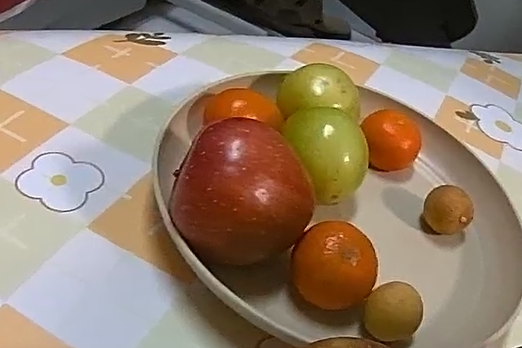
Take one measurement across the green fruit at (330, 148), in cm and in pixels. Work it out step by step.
Physical size ≈ 4.5 cm
Edge pixels: (310, 108), (352, 192)
Size in the image = √((352 − 310)² + (192 − 108)²) = 94 px
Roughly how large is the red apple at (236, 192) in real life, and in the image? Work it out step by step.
Physical size ≈ 5.8 cm
Edge pixels: (195, 137), (281, 253)
Size in the image = √((281 − 195)² + (253 − 137)²) = 144 px
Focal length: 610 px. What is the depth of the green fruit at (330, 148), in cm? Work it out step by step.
Distance = focal length × physical size ÷ size in the image = 610 × 4.5 ÷ 94 = 29.2 cm
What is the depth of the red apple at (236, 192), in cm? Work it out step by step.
Distance = focal length × physical size ÷ size in the image = 610 × 5.8 ÷ 144 = 24.6 cm
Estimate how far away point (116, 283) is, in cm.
25.6
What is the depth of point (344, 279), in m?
0.25
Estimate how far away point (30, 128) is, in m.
0.30
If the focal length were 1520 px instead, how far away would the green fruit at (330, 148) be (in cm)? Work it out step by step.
Distance = focal length × physical size ÷ size in the image = 1520 × 4.5 ÷ 94 = 72.8 cm
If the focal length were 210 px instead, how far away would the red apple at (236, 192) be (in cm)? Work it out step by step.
Distance = focal length × physical size ÷ size in the image = 210 × 5.8 ÷ 144 = 8.5 cm
